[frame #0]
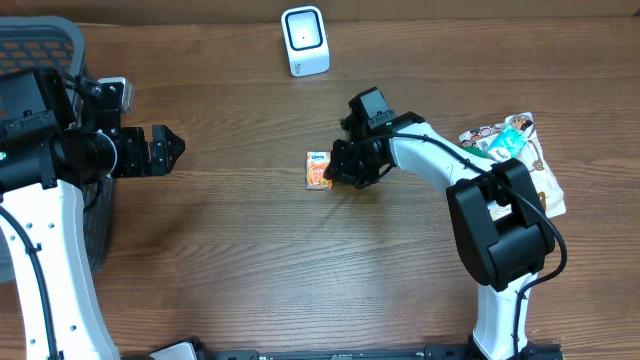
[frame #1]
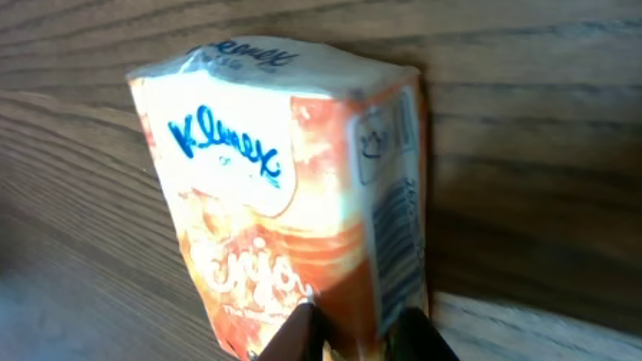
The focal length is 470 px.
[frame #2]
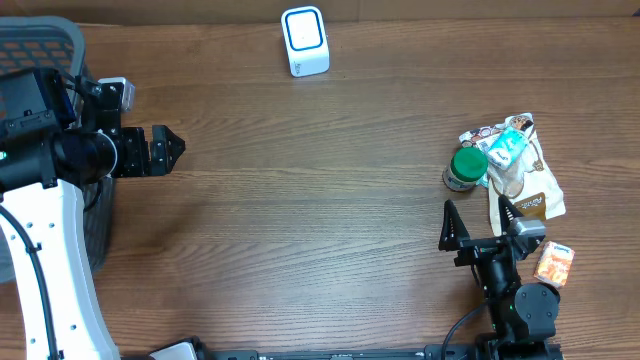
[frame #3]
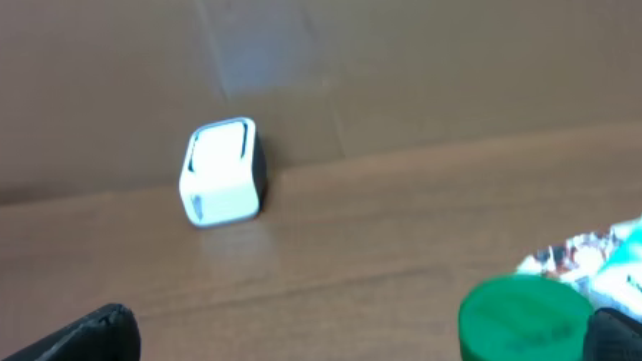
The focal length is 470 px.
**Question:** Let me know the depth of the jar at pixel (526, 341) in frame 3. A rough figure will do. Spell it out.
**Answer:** twenty-one centimetres

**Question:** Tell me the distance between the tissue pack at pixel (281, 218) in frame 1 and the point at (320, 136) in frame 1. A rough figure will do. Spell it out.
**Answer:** two centimetres

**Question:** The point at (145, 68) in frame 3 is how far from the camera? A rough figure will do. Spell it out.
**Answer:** sixty-seven centimetres

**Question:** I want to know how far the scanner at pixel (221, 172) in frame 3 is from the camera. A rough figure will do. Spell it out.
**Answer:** fifty-five centimetres

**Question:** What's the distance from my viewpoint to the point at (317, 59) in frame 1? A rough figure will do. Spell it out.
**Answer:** eight centimetres

